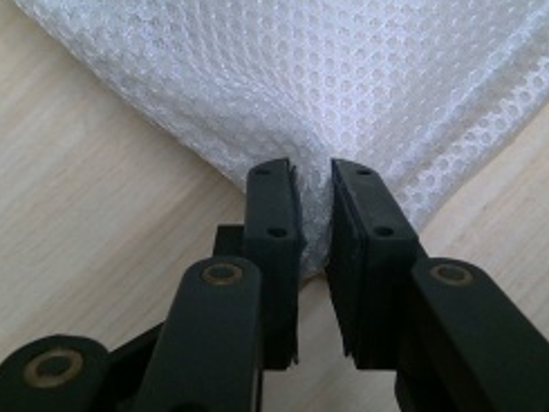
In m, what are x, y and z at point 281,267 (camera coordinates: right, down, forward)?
(0.001, 0.009, 0.074)

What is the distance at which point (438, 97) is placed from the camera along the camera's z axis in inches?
4.38

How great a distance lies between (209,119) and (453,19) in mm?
64

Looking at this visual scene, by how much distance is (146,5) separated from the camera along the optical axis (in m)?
0.10

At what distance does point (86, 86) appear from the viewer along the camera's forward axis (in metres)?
0.12

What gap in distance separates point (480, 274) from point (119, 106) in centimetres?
8.9

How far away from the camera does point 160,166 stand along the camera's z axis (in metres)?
0.12

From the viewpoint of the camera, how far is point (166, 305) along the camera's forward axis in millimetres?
115

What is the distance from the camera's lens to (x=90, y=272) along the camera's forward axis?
4.49 inches

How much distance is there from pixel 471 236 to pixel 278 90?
0.06m

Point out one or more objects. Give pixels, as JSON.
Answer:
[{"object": "mesh cloth", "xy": [305, 57]}]

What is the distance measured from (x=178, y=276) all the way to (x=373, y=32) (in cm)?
7.4

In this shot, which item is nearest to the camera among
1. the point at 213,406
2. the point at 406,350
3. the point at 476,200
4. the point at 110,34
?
the point at 213,406

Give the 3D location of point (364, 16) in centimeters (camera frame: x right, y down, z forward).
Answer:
(2.1, -4.5, 11.5)

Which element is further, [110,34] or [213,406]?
[110,34]

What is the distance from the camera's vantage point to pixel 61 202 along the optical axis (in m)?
0.12

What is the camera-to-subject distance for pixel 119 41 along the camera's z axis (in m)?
0.10

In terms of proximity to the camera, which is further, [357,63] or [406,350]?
[357,63]
